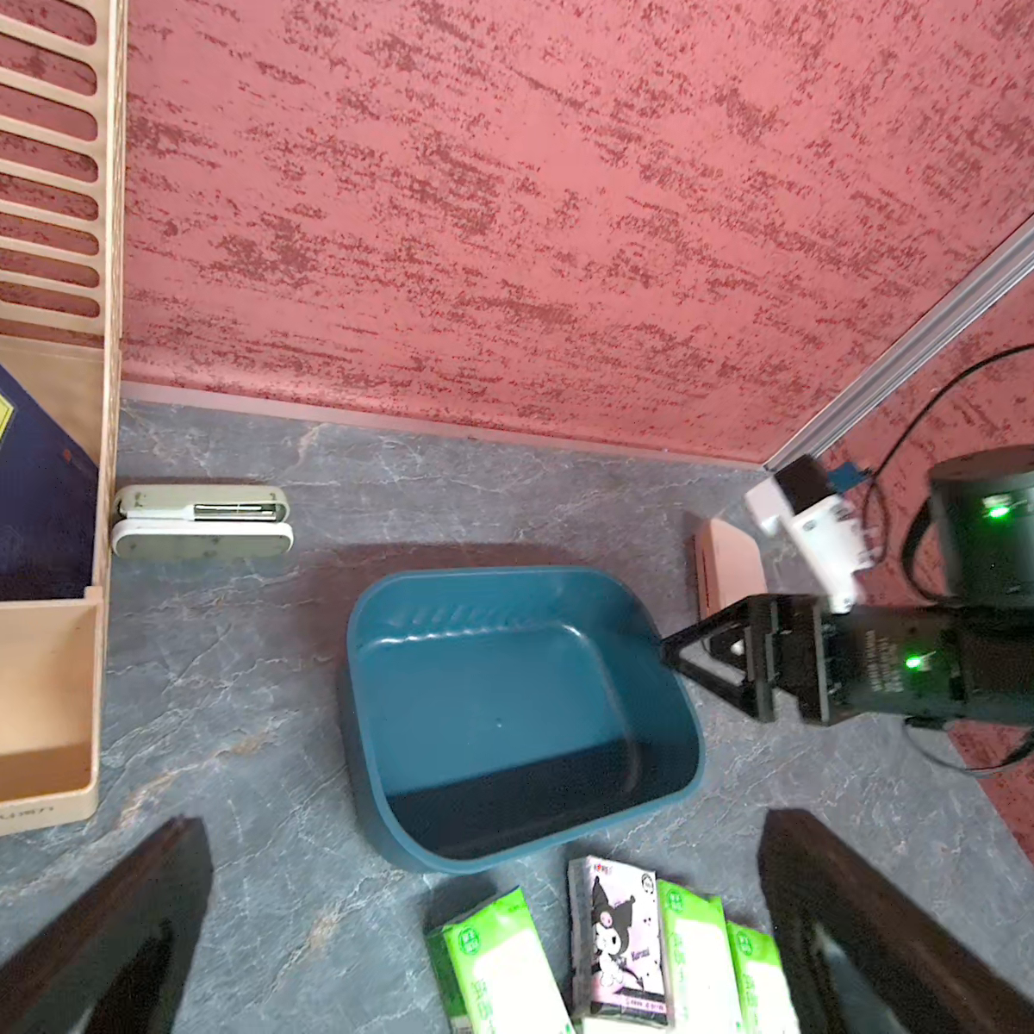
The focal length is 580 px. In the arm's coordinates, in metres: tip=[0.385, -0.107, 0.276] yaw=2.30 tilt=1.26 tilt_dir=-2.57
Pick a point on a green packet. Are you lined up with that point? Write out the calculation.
Green packet: at (501, 996)
Going straight down, the gripper lands at: (238, 1005)
Gap right in the image ≈ 0.124 m
Gap up in the image ≈ 0.005 m
Image right, in the arm's axes = (cos(yaw), sin(yaw)) = (cos(2.30), sin(2.30)) = (-0.666, 0.746)
Image up, in the arm's axes = (-sin(yaw), cos(yaw)) = (-0.746, -0.666)
Move = gap right * image right + gap up * image up = 0.124 * (-0.666, 0.746) + 0.005 * (-0.746, -0.666) = (-0.086, 0.089) m
Goal = tip + move = (0.385, -0.107) + (-0.086, 0.089) = (0.299, -0.018) m
Length of the move = sqrt((-0.086)^2 + 0.089^2) = 0.124 m
Lined up (within 0.02 m)? 0.124 >= 0.02, so no
